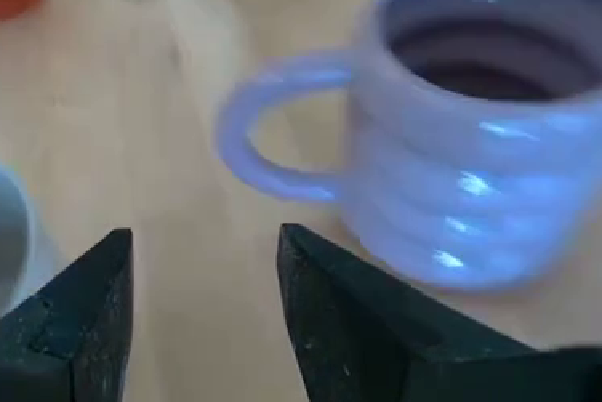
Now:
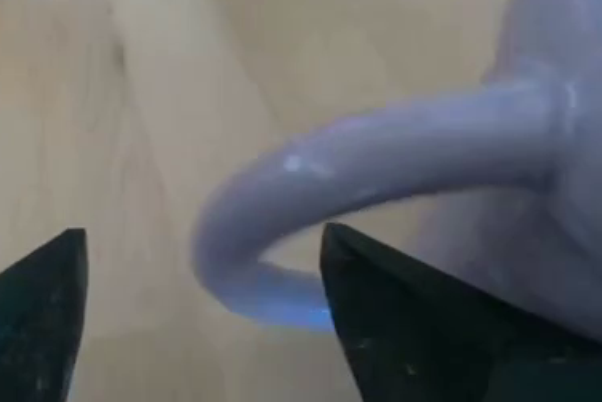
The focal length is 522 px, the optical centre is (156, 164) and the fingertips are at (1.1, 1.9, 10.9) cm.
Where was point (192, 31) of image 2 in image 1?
[227, 42]
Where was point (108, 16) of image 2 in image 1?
[167, 32]
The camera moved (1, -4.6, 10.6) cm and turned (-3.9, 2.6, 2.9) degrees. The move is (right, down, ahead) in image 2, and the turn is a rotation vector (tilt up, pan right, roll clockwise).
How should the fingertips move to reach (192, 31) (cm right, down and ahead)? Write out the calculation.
Same point in image 1: (227, 42)
Lens distortion: small
With the camera's turn undone = (227, 42) rotated by (3.9, -2.6, -2.9) degrees = (197, 2)
Shift in y = 2 - 31 = -29 px
Pixels from centre = 2 - 164 = -162 px
Depth = (focal length * move down - pixels from centre * move ahead) / shift = (522 * (-4.6) - (-162) * 10.6) / (-29) = (-2401.2 - (-1717.2)) / (-29) = -684 / (-29) = 23.6 cm
Right of the camera = (x - centre x) * depth / focal length = (192 - 156) * 23.6 / 522 = 1.6 cm
Down from the camera = (y - centre y) * depth / focal length = (31 - 164) * 23.6 / 522 = -6.0 cm
From the fingertips = (right, down, depth) - fingertips = (1.6, -6.0, 23.6) - (1.1, 1.9, 10.9) = (0.5, -7.9, 12.7) cm
Between the fingers? no
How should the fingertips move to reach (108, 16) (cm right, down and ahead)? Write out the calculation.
Same point in image 1: (167, 32)
Lens distortion: small
With the camera's turn undone = (167, 32) rotated by (3.9, -2.6, -2.9) degrees = (136, -6)
Shift in x = 136 - 108 = 28 px
Pixels from centre = 136 - 156 = -20 px
Depth = (focal length * move right - pixels from centre * move ahead) / shift = (522 * 1 - (-20) * 10.6) / 28 = (522 - (-212)) / 28 = 734 / 28 = 26.2 cm
Right of the camera = (x - centre x) * depth / focal length = (108 - 156) * 26.2 / 522 = -2.4 cm
Down from the camera = (y - centre y) * depth / focal length = (16 - 164) * 26.2 / 522 = -7.4 cm
From the fingertips = (right, down, depth) - fingertips = (-2.4, -7.4, 26.2) - (1.1, 1.9, 10.9) = (-3.5, -9.3, 15.3) cm
Between the fingers? no
